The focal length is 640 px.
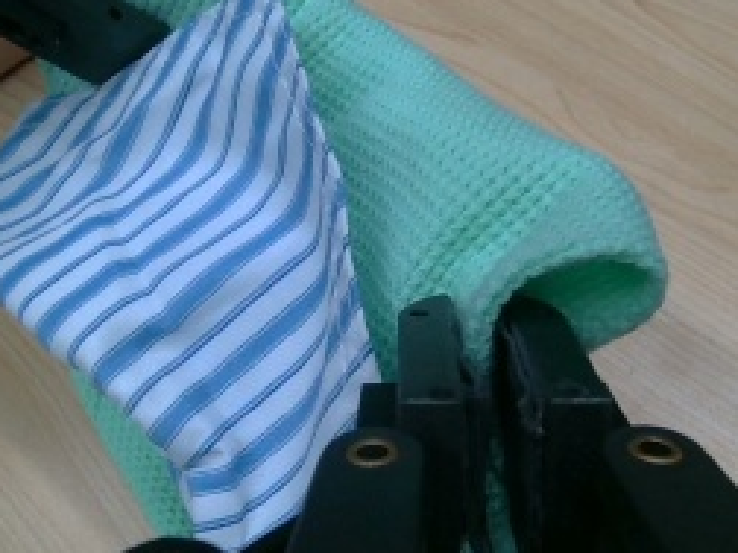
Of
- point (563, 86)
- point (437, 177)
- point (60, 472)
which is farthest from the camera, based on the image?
point (563, 86)

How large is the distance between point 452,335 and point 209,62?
8.5 cm

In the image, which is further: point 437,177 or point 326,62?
point 326,62

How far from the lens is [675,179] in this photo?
0.231m

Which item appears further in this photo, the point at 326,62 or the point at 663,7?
the point at 663,7

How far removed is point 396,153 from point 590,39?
0.618 ft

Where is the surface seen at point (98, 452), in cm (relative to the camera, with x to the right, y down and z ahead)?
(-8.8, 5.8, 21.3)

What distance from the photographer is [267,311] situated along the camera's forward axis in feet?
0.426

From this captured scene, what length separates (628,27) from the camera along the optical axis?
0.880 feet

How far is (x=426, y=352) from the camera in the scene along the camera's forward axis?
0.277ft

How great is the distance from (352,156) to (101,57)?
0.194 ft

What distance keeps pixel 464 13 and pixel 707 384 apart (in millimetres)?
188

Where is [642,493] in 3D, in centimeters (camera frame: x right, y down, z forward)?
(2.7, 2.1, 5.9)

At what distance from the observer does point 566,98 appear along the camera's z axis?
0.837 ft

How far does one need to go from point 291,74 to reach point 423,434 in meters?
0.083

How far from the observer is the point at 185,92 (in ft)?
0.463

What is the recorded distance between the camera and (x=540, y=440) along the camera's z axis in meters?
0.072

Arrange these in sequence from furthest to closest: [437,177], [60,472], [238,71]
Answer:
[60,472]
[238,71]
[437,177]

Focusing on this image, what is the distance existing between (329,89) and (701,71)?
0.183 metres

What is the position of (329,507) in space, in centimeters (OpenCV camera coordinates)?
(-0.4, 2.2, 6.1)

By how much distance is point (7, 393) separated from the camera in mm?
228

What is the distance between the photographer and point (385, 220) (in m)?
0.118

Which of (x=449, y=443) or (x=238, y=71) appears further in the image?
(x=238, y=71)
